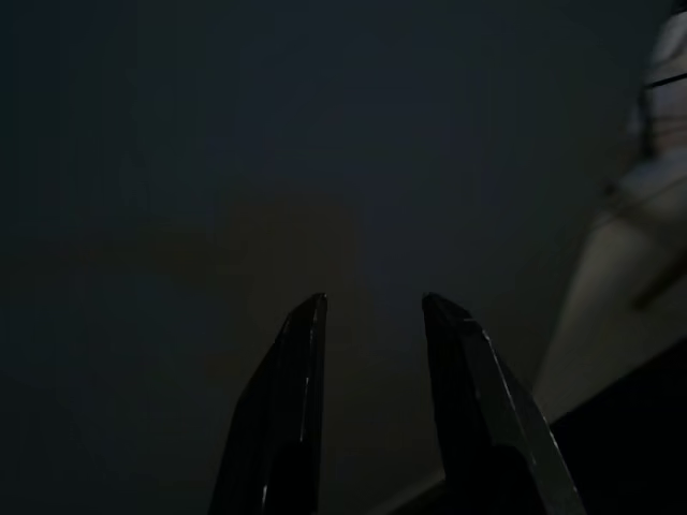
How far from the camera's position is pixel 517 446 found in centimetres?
6.5

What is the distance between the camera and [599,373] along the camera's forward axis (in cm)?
82.7

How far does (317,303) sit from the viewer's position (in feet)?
0.367

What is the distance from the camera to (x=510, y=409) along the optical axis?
0.070m

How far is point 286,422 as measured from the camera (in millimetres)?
71

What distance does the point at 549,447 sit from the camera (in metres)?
0.067

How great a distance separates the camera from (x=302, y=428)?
0.072 metres

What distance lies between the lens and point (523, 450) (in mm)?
64
